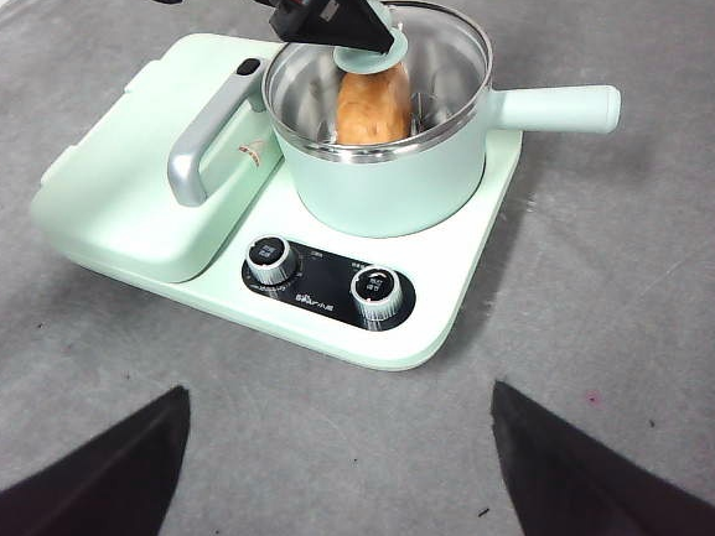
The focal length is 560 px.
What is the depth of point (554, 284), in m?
0.429
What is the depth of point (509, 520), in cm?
34.4
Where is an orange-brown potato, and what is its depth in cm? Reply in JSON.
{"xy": [373, 104], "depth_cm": 37.5}
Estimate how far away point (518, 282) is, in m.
0.435
